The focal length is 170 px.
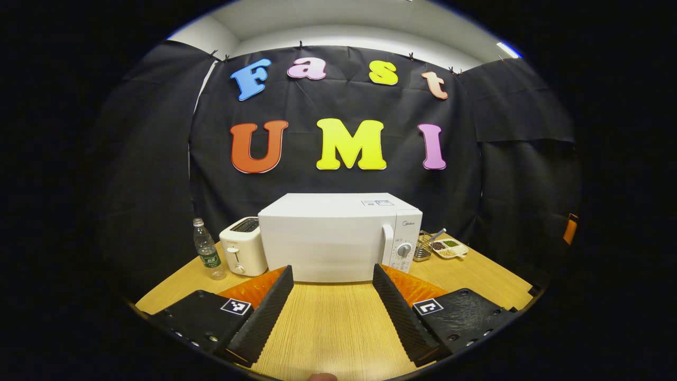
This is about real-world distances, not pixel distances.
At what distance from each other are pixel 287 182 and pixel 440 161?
83.2 cm

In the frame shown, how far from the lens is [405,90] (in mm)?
753

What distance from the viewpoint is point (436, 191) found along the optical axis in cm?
83.2

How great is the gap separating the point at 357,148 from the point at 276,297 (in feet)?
2.572

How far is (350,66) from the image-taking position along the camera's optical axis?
0.715 m

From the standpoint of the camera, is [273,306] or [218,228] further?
[218,228]

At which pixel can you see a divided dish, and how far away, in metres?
(449, 248), 0.527 metres

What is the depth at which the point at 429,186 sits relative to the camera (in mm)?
826

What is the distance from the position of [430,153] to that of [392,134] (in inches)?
9.52

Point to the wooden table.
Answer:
(328,328)

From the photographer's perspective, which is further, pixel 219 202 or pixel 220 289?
pixel 219 202

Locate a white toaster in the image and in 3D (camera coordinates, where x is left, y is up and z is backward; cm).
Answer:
[243,253], at (25.1, -18.5, -38.3)

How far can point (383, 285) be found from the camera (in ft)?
0.377

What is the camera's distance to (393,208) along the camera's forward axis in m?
0.414

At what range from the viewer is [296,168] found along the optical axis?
774 mm

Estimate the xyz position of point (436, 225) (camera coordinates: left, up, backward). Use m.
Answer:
(-0.592, -0.213, -0.854)

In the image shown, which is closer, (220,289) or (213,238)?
(220,289)

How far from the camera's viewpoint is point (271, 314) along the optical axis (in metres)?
0.078

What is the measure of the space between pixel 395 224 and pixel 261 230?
318 mm

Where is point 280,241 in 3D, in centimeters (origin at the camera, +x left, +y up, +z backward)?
(13.1, -12.8, -36.6)

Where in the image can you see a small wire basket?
(423, 247)

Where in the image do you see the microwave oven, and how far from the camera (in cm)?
[338, 235], 37.1 cm

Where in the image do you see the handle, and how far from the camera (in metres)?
(387, 245), 0.367 metres
